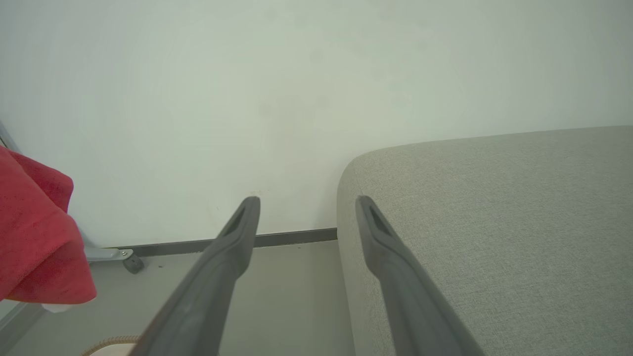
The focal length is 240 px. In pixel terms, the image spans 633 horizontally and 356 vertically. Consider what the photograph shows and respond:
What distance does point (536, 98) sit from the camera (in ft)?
1.810

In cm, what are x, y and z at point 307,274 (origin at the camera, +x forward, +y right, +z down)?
(69.0, -2.8, 22.6)

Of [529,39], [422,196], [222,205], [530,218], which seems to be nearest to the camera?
[530,218]

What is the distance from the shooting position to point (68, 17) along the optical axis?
0.462m

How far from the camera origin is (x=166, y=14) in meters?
0.466

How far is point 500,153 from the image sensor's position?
1.358 feet

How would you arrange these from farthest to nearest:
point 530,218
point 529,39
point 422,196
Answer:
point 529,39 → point 422,196 → point 530,218

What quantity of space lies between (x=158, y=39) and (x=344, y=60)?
39.2 centimetres

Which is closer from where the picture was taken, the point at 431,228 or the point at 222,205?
the point at 431,228

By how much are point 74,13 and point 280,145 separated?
19.59 inches

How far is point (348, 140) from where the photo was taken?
61.1 cm

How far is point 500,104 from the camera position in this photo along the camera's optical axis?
1.846 feet

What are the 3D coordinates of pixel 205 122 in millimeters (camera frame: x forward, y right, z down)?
(586, -270, -176)

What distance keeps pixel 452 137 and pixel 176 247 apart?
902mm

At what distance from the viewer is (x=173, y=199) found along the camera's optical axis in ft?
2.327

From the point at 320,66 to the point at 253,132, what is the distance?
219 mm

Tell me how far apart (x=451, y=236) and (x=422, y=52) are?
0.419 metres

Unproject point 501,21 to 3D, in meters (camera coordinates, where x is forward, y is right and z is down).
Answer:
(0.470, 0.373, -0.353)

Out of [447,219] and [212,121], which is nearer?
[447,219]

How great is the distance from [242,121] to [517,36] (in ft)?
2.049

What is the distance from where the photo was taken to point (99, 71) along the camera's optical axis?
0.521 meters

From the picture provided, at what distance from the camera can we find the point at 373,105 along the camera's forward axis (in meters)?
0.564

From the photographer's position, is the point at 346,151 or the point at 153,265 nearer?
the point at 346,151
